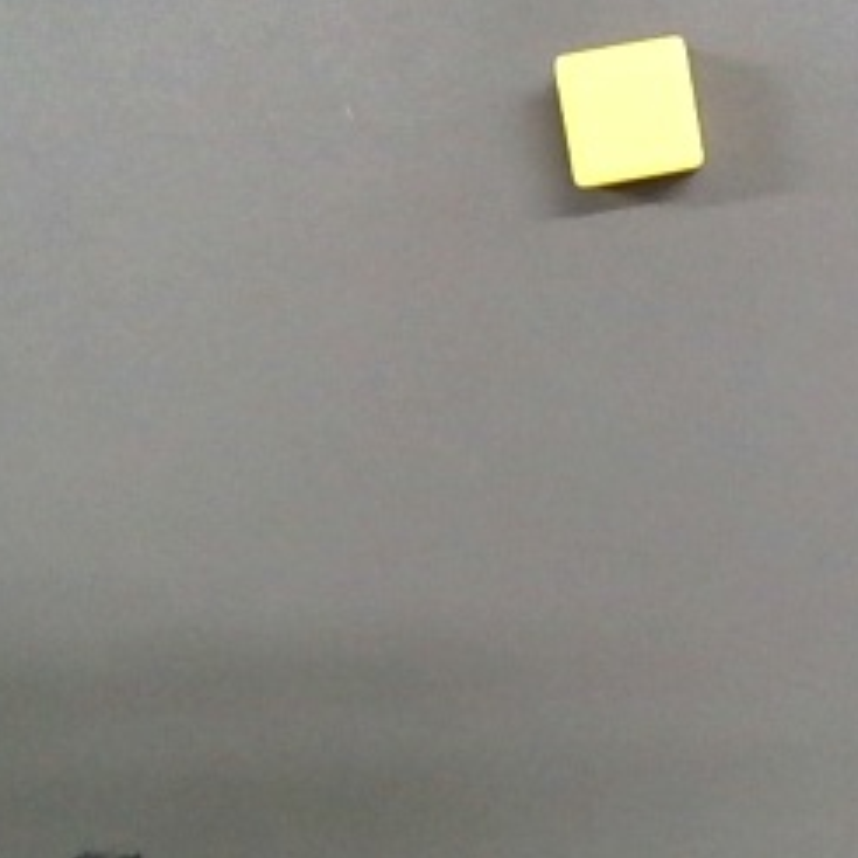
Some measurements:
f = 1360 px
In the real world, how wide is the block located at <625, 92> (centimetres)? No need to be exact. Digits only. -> 5
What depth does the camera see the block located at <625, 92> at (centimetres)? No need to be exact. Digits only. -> 50
